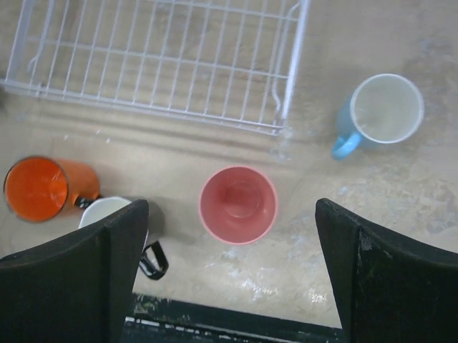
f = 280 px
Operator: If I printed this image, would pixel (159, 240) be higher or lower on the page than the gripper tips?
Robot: Lower.
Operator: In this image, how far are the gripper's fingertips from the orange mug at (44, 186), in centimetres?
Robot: 38.9 centimetres.
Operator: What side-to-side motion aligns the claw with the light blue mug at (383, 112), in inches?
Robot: 8.7 inches right.
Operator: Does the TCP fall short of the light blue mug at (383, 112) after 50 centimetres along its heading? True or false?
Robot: False.
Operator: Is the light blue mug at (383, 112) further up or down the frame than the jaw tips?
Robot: Up.
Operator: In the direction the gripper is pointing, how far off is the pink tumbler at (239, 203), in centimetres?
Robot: 15.4 centimetres.
